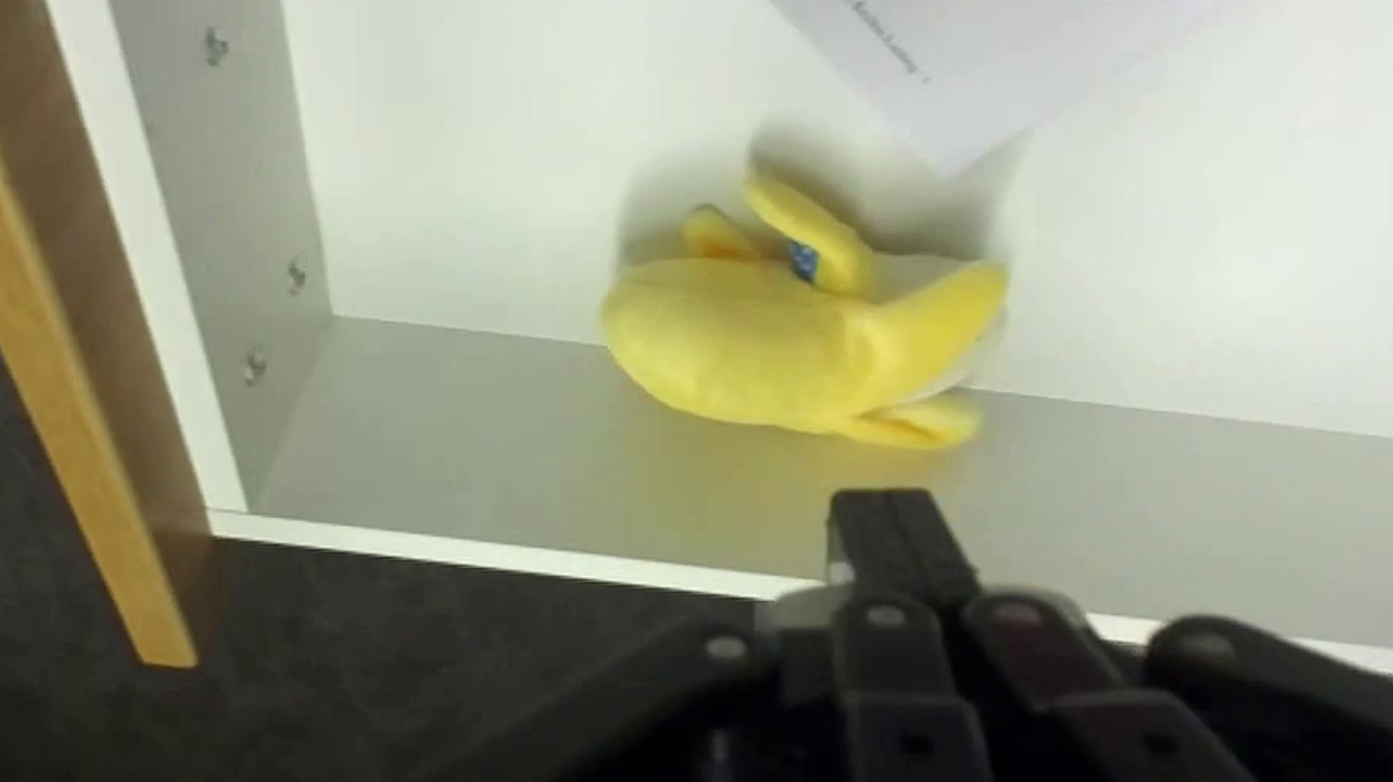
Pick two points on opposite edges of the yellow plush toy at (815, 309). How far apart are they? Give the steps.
True span: about 11.7 cm
Edge pixels: (621, 267), (984, 346)
Apparent span = sqrt((984 - 621)^2 + (346 - 267)^2) = 371 px
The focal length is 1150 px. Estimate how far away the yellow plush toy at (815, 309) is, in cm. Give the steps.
Distance = focal length * true span / apparent span = 1150 * 11.7 / 371 = 36.3 cm
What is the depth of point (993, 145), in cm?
34.3
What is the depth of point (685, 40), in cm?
33.7
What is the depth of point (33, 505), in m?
1.75
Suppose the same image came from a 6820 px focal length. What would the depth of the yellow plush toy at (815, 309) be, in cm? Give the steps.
Distance = focal length * true span / apparent span = 6820 * 11.7 / 371 = 215.1 cm
